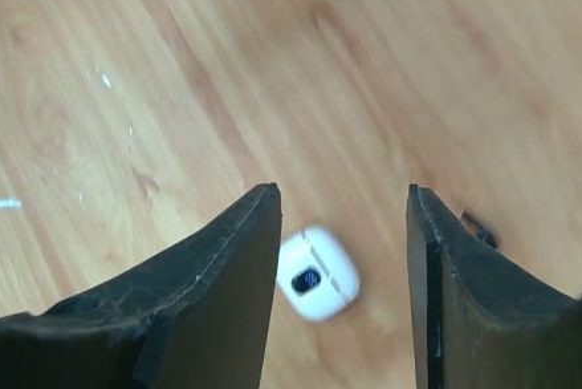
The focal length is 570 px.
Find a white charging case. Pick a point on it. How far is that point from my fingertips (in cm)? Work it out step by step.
Where the fingertips would meet: at (337, 201), depth ≈ 14.9 cm
White charging case: at (317, 275), depth ≈ 34.6 cm
Ahead = object depth - fingertip depth = 34.6 - 14.9 = 19.7 cm
Right of the fingertips ≈ -2.0 cm
Down from the fingertips ≈ 6.9 cm
Distance = sqrt(ahead^2 + right^2 + down^2) = sqrt(19.7^2 + (-2.0)^2 + 6.9^2) = 21.0 cm
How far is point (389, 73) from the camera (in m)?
0.384
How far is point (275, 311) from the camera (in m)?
0.367
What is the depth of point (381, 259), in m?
0.370
